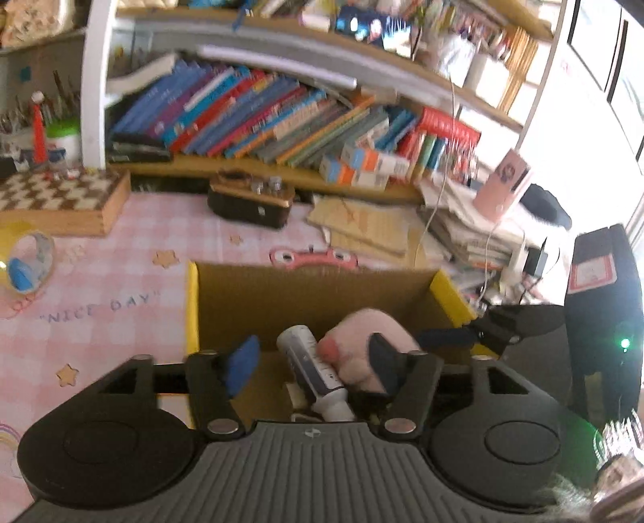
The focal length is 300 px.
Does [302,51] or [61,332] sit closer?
[61,332]

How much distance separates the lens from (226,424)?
60 millimetres

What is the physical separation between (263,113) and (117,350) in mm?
482

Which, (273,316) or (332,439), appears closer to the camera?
(332,439)

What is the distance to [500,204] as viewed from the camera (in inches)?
21.08

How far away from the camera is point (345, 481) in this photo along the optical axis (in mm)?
45

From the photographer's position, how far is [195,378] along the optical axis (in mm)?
79

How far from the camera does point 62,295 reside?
0.266m

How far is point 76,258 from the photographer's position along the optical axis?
31.3cm

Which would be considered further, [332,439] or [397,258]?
[397,258]

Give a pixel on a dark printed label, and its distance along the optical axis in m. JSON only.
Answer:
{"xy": [312, 364], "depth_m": 0.236}

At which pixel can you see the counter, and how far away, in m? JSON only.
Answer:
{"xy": [121, 282], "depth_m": 0.313}

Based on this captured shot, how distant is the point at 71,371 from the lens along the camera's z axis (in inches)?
8.24

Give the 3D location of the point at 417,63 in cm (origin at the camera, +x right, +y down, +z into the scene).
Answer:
(19.9, -38.1, 44.1)

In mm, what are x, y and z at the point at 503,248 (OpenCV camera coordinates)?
(402, -39, 535)

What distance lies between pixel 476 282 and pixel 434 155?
34.1 centimetres

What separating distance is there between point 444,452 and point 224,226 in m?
0.450

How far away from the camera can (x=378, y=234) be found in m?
0.536

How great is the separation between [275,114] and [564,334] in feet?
1.873
